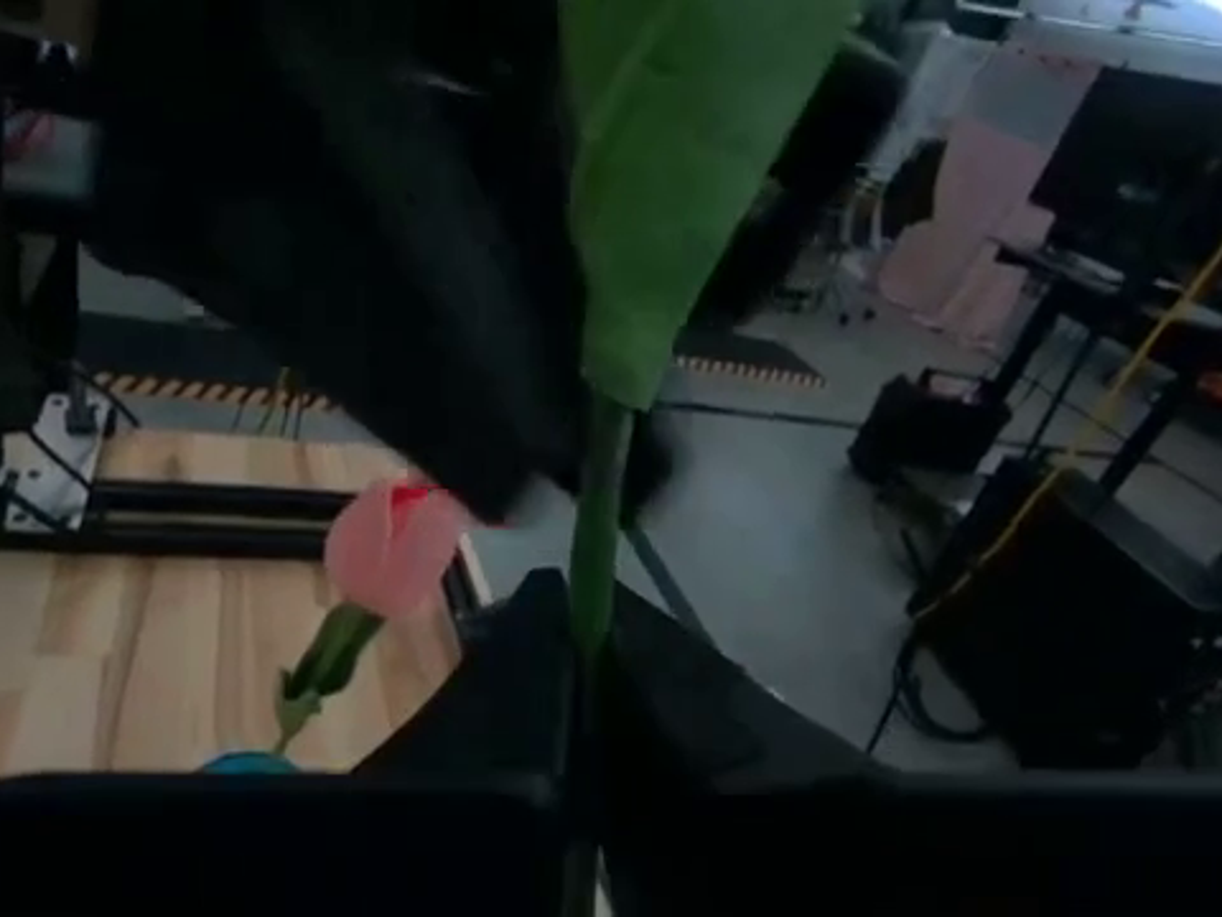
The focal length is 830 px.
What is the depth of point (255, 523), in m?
0.672
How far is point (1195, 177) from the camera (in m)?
1.933
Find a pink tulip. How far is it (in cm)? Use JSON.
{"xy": [400, 523], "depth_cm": 21.0}
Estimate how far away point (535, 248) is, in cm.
9.2
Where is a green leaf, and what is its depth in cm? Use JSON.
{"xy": [696, 72], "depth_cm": 7.4}
